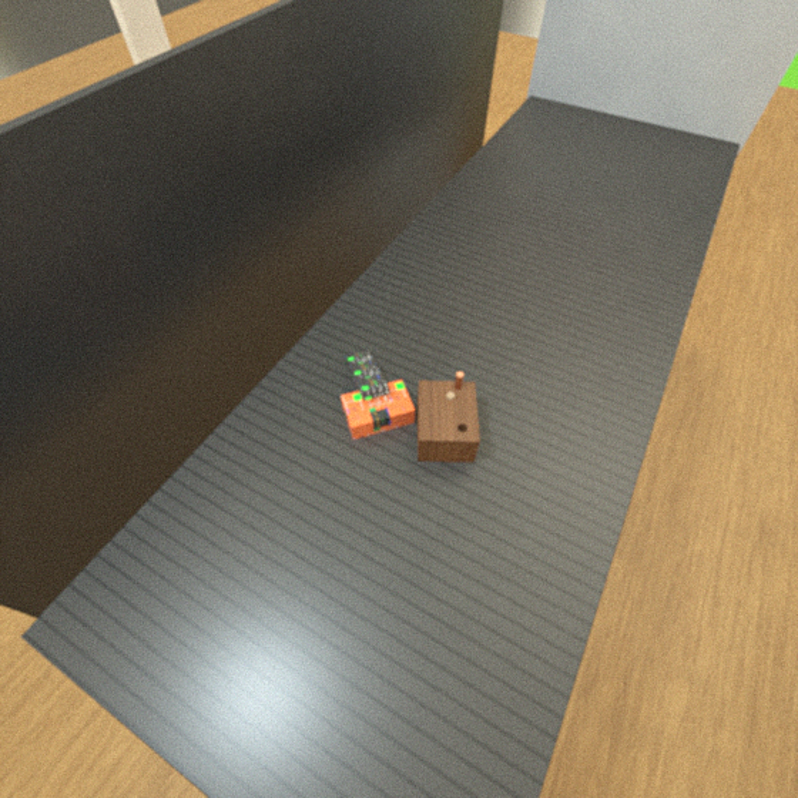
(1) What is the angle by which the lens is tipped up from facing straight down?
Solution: Around 36 deg.
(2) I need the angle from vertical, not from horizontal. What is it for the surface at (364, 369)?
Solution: Around 69 deg.
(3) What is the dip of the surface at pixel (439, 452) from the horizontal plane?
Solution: Around 90 deg.
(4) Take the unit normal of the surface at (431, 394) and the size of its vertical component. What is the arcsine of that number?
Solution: Around 90 deg.
